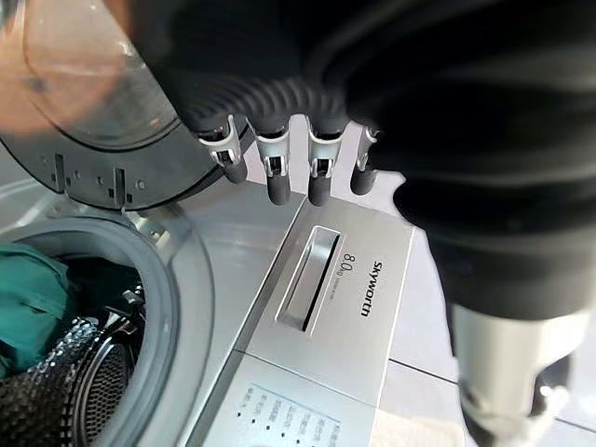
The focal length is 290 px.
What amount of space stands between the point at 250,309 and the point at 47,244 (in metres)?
0.295

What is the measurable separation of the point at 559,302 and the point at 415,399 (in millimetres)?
402

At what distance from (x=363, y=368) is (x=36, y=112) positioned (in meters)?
0.442

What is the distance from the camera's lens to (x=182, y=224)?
330 millimetres

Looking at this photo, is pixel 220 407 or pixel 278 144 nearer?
pixel 278 144

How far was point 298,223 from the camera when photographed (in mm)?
319

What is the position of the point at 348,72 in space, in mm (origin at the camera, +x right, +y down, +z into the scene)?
(9, -35, 61)

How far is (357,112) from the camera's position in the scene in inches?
2.67

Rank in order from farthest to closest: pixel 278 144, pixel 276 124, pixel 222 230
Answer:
pixel 222 230
pixel 278 144
pixel 276 124

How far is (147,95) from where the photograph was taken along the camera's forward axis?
0.287m

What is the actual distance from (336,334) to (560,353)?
218mm

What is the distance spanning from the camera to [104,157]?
0.320m

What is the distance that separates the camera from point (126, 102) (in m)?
0.295

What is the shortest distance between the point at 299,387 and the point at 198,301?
4.88 inches

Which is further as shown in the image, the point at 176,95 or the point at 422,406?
the point at 422,406

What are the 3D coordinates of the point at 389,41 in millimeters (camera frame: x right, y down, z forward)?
(15, -36, 52)

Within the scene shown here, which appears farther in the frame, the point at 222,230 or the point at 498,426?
the point at 222,230

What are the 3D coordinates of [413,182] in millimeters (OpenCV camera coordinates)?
(24, -13, 64)

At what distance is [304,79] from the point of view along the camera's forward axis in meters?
0.070

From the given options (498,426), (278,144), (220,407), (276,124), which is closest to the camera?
(498,426)

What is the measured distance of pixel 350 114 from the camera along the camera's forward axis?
7.2 centimetres

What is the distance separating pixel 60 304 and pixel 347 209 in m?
0.368

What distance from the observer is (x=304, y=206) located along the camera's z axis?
1.079 ft
